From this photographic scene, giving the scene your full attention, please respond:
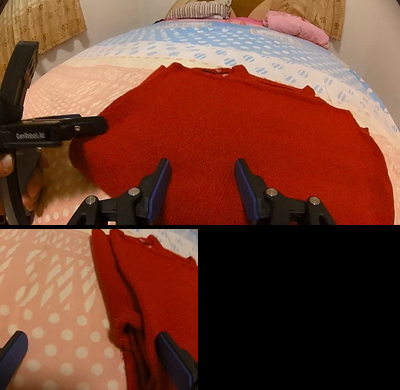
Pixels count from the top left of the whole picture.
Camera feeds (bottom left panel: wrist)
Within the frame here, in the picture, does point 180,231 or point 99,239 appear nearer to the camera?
point 99,239

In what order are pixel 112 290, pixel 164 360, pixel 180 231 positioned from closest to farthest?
pixel 164 360, pixel 112 290, pixel 180 231

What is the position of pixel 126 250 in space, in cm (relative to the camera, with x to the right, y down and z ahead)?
(3.9, -8.1, 19.8)

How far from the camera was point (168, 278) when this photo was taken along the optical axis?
0.210 meters

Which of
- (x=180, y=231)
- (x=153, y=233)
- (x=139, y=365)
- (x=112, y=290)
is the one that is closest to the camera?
(x=139, y=365)

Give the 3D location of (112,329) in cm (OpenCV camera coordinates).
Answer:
(1.2, 1.9, 14.2)

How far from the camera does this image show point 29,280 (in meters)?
0.139

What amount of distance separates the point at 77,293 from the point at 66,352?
63 mm

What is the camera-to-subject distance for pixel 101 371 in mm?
116

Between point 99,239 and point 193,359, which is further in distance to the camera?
point 99,239

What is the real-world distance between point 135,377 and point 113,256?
0.452ft

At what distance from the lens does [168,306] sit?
0.170 metres

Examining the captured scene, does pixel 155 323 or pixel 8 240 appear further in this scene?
pixel 8 240

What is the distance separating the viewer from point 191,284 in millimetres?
240

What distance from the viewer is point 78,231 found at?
0.708 feet

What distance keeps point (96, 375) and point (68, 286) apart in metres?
0.090

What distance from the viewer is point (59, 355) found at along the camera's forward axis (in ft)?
0.365

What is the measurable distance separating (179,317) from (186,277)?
12.4 cm

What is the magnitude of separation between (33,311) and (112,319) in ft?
0.235

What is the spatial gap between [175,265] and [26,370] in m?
0.282

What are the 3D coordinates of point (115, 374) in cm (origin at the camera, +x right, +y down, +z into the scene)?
(1.4, 5.4, 11.8)

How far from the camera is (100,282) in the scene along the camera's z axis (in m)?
0.172

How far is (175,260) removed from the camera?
27.1 cm
